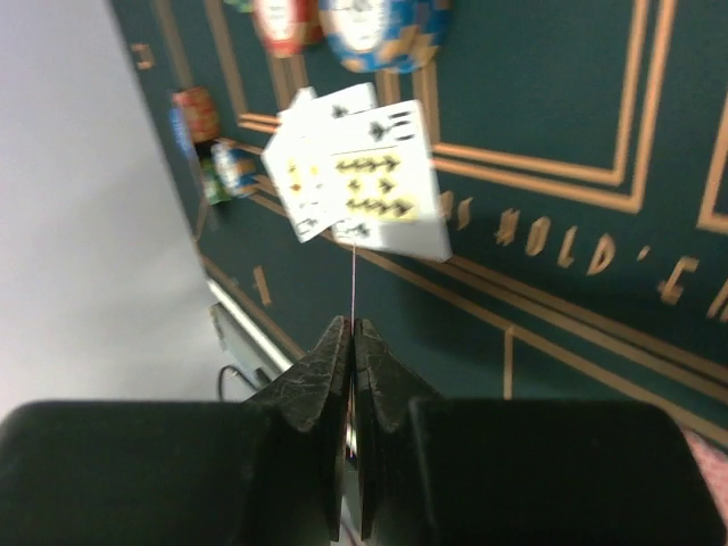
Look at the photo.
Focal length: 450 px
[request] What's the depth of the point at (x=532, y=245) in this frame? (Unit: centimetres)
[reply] 14 cm
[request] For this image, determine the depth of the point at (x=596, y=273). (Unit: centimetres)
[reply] 13 cm
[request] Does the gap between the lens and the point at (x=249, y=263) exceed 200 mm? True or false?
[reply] true
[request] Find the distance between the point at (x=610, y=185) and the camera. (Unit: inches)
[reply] 4 in
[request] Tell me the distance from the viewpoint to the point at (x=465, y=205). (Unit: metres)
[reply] 0.16 m
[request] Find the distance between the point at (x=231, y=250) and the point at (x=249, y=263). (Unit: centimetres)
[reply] 6 cm
